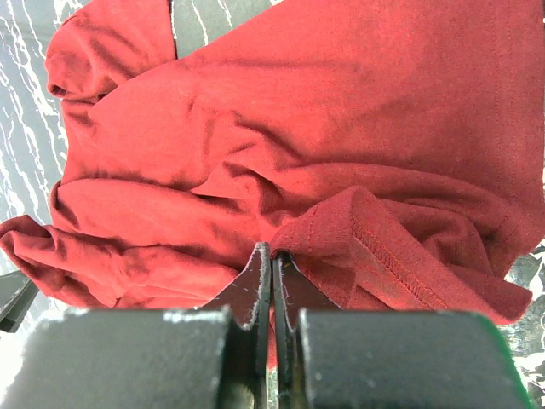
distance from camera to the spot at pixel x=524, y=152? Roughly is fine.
Maybe 7 in.
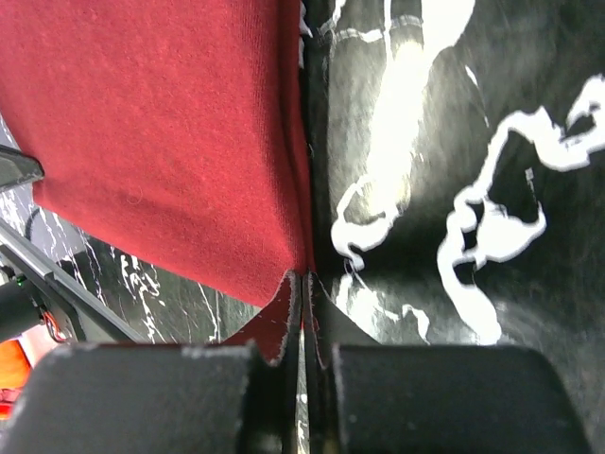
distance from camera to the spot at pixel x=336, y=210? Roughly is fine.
Maybe 5 in.
